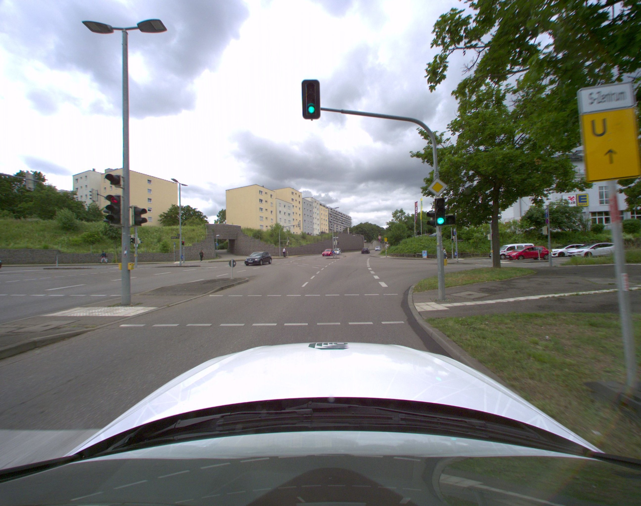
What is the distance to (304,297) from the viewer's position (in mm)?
8068

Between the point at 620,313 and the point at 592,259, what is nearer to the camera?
the point at 620,313

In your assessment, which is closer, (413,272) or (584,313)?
(584,313)

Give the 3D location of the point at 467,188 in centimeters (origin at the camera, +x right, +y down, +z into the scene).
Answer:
(839, -365, 1414)

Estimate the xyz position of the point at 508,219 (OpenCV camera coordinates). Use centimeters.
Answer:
(3083, -532, 4023)

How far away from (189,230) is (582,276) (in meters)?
49.4

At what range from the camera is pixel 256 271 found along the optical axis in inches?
731

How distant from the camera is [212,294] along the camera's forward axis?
879 centimetres

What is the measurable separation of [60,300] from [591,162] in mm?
12510

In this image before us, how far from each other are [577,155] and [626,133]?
41 centimetres

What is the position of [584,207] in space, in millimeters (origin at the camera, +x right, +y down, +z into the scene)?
(41306, -6899, 38142)

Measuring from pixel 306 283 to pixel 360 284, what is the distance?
2687 mm

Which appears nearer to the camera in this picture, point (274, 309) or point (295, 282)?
point (274, 309)

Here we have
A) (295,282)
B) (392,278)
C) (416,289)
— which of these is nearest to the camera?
(416,289)

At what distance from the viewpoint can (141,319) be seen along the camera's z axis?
5539mm

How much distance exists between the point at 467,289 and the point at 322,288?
214 inches

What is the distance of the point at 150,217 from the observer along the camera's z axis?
6796 centimetres

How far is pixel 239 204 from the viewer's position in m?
73.9

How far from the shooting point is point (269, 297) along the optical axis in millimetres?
8298

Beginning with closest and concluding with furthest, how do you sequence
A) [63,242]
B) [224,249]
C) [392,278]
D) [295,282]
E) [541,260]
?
[295,282], [392,278], [541,260], [63,242], [224,249]

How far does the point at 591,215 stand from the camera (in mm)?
38315

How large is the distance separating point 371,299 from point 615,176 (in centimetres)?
608

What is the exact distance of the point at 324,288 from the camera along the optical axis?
10119 millimetres
